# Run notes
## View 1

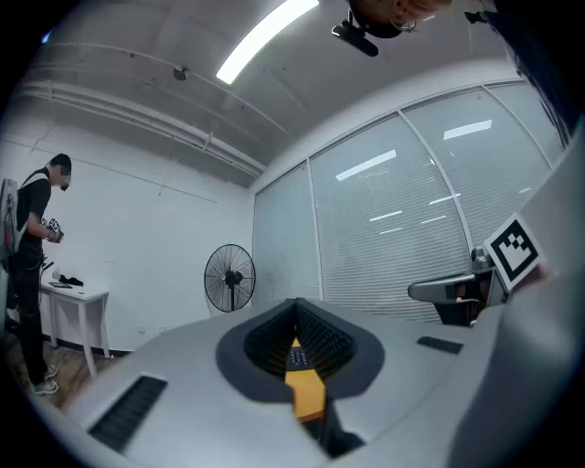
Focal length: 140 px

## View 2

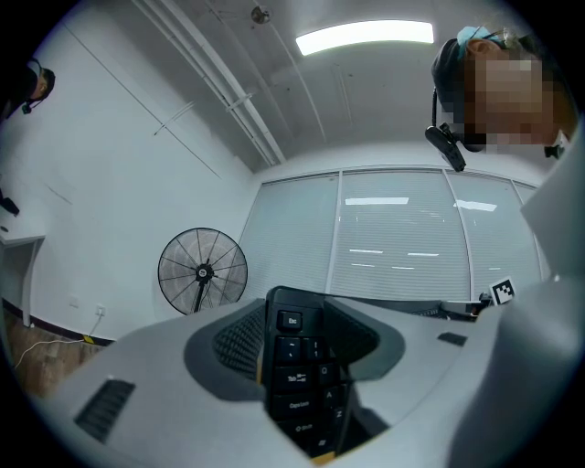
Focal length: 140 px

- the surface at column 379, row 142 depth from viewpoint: 4 feet
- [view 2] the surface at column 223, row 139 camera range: 4 feet
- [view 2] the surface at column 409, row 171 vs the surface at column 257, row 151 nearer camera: The surface at column 409, row 171
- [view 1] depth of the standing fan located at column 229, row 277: 5 feet
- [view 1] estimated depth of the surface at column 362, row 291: 3 feet
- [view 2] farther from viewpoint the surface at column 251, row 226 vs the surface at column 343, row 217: The surface at column 251, row 226
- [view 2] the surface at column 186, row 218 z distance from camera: 3 feet
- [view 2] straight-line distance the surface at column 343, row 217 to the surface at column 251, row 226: 3 feet
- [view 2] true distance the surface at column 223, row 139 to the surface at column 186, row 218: 3 feet
